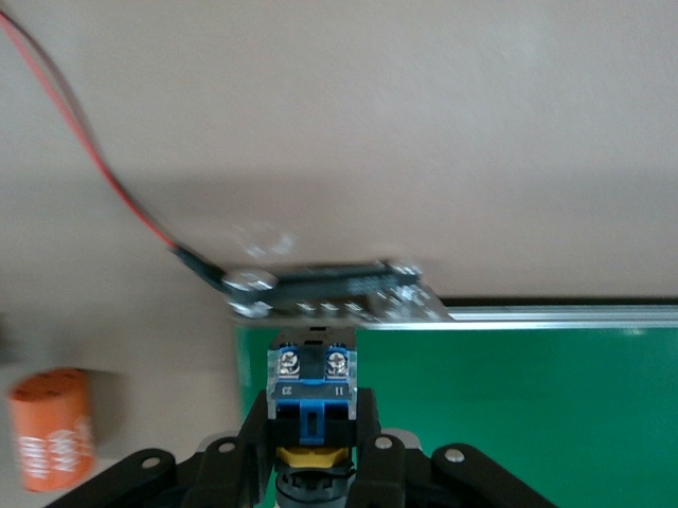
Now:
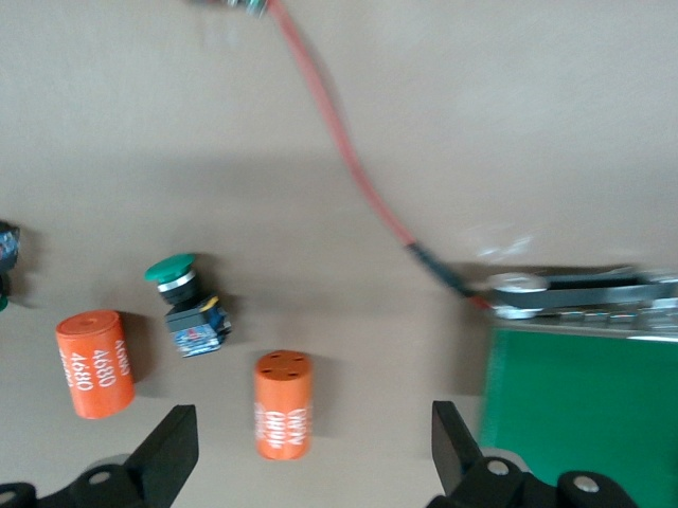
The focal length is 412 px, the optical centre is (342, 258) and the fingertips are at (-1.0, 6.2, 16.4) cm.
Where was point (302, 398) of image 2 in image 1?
[67, 418]
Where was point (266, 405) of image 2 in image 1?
[19, 431]
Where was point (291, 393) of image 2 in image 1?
[50, 413]
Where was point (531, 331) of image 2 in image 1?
[265, 328]
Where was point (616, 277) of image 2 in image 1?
[365, 270]
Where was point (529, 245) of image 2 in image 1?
[293, 243]
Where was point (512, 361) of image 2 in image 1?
[254, 359]
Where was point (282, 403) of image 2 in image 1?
[38, 426]
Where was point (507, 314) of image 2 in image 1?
[244, 313]
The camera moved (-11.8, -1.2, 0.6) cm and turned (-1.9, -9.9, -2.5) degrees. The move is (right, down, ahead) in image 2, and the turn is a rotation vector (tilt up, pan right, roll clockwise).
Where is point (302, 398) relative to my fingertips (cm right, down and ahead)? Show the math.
Match in image 1: (67, 418)
Lens distortion: small
With the camera's turn undone = (67, 418) rotated by (1.9, 9.9, 2.5) degrees = (157, 379)
Parallax in x = 157 - 302 = -145 px
Pixels from centre = 157 - 342 = -185 px
Depth = (focal length * move right - pixels from centre * move ahead) / parallax = (412 * (-11.8) - (-185) * 0.6) / (-145) = (-4861.6 - (-111)) / (-145) = -4750.6 / (-145) = 32.8 cm
Right of the camera = (x - centre x) * depth / focal length = (302 - 342) * 32.8 / 412 = -3.2 cm
Down from the camera = (y - centre y) * depth / focal length = (398 - 258) * 32.8 / 412 = 11.1 cm
From the fingertips = (right, down, depth) - fingertips = (-3.2, 11.1, 32.8) - (-1.0, 6.2, 16.4) = (-2.2, 4.9, 16.4) cm
Is that point where the fingertips would close? no
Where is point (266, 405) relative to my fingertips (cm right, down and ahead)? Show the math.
Match in image 1: (19, 431)
Lens distortion: small
With the camera's turn undone = (19, 431) rotated by (1.9, 9.9, 2.5) degrees = (118, 387)
Parallax in x = 118 - 266 = -148 px
Pixels from centre = 118 - 342 = -224 px
Depth = (focal length * move right - pixels from centre * move ahead) / parallax = (412 * (-11.8) - (-224) * 0.6) / (-148) = (-4861.6 - (-134.4)) / (-148) = -4727.2 / (-148) = 31.9 cm
Right of the camera = (x - centre x) * depth / focal length = (266 - 342) * 31.9 / 412 = -5.9 cm
Down from the camera = (y - centre y) * depth / focal length = (405 - 258) * 31.9 / 412 = 11.4 cm
From the fingertips = (right, down, depth) - fingertips = (-5.9, 11.4, 31.9) - (-1.0, 6.2, 16.4) = (-4.9, 5.2, 15.5) cm
Is that point where the fingertips would close? no
